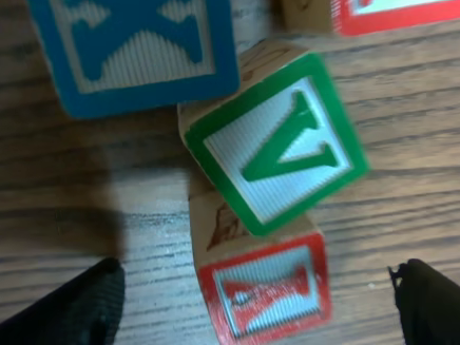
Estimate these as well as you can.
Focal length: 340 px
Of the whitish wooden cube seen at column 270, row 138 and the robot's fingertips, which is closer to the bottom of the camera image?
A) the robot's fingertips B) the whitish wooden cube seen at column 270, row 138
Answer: A) the robot's fingertips
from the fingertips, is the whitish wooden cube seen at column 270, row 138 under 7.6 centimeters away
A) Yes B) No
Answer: A) Yes
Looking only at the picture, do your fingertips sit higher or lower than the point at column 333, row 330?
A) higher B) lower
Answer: A) higher
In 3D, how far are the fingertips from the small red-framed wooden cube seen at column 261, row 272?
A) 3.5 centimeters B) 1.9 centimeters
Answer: B) 1.9 centimeters
